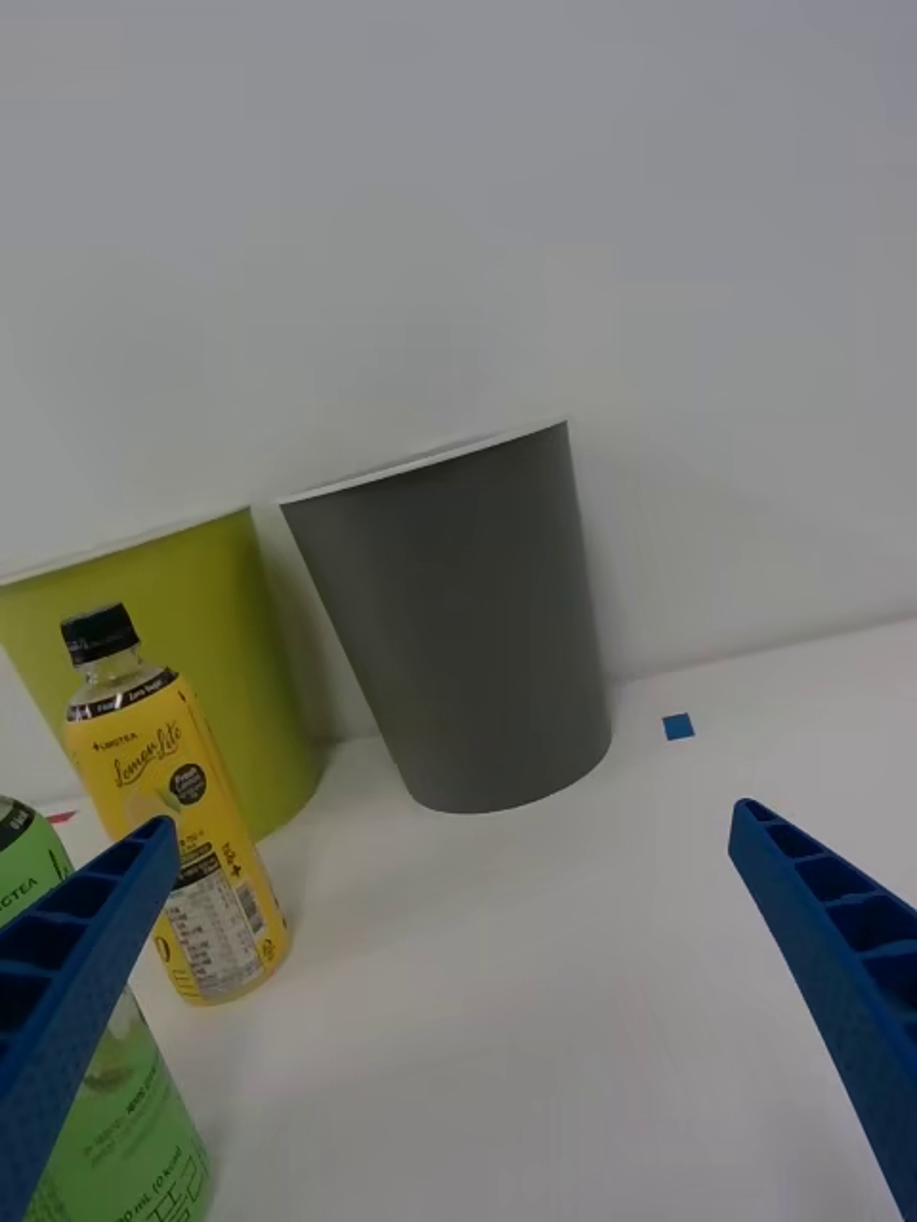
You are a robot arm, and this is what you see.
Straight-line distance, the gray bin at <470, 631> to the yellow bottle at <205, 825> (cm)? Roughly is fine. 18
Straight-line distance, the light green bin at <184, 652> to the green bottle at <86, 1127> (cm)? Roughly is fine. 29
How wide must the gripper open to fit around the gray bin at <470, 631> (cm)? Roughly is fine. 17
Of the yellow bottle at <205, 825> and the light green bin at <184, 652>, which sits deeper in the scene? light green bin
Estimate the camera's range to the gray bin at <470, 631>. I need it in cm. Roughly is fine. 45
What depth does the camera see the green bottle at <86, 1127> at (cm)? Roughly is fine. 24
